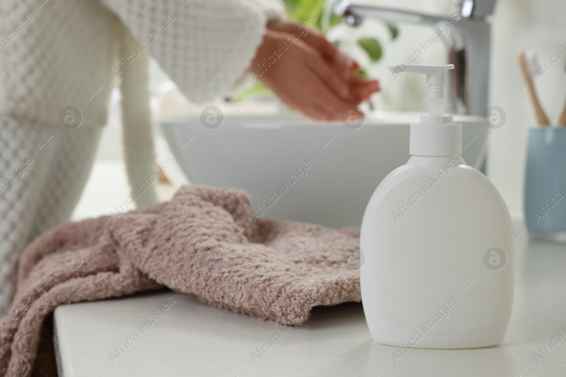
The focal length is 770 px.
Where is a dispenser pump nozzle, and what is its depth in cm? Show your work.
Location: (434, 122)
Opposite edges: (425, 66), (440, 155)
Apparent span = √((440 - 425)² + (155 - 66)²) = 90 px
Real span ≈ 6.0 cm
Distance from the camera = focal length × real span / apparent span = 770 × 6.0 / 90 = 51.3 cm
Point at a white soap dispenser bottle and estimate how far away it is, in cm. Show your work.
Location: (437, 243)
Opposite edges: (432, 66), (439, 347)
Apparent span = √((439 - 432)² + (347 - 66)²) = 281 px
Real span ≈ 18.6 cm
Distance from the camera = focal length × real span / apparent span = 770 × 18.6 / 281 = 51.0 cm
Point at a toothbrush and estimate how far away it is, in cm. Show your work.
Location: (528, 76)
Opposite edges: (525, 52), (542, 125)
Apparent span = √((542 - 525)² + (125 - 52)²) = 75 px
Real span ≈ 7.8 cm
Distance from the camera = focal length × real span / apparent span = 770 × 7.8 / 75 = 80.1 cm
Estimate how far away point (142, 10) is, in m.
0.718
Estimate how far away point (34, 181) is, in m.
0.717
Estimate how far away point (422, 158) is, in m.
0.518
